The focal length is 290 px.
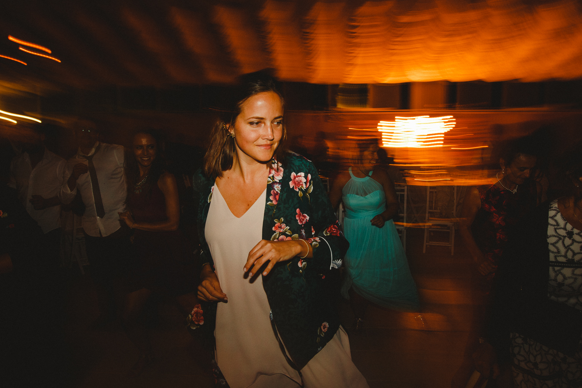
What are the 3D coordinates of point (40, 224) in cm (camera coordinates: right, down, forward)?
(-292, 36, 352)

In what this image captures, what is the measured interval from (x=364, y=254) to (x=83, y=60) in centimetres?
389

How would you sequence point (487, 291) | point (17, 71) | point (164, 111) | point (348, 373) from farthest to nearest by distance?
point (164, 111)
point (17, 71)
point (487, 291)
point (348, 373)

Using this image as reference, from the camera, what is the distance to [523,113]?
551 centimetres

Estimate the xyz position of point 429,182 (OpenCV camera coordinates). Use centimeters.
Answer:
(294, -24, 605)

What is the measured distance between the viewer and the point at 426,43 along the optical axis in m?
2.85

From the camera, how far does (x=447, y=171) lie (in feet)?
21.3

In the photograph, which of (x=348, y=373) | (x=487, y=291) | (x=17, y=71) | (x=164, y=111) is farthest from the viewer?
(x=164, y=111)

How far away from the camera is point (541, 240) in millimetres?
1325

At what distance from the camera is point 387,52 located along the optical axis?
3056 millimetres

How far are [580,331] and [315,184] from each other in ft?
4.57

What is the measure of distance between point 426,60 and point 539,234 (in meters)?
2.57

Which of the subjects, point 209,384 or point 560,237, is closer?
point 560,237

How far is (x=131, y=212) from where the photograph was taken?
2458mm

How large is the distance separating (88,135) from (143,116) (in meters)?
3.52

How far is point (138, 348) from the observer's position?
2.59 metres

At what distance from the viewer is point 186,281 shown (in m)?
2.38

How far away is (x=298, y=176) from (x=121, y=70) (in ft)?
11.0

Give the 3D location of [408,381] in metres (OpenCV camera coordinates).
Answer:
(0.96, 1.52, 2.31)

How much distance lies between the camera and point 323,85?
5.02m

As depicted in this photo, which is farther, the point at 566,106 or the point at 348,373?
the point at 566,106

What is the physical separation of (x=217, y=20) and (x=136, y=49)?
1081 mm

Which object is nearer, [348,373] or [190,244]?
[348,373]
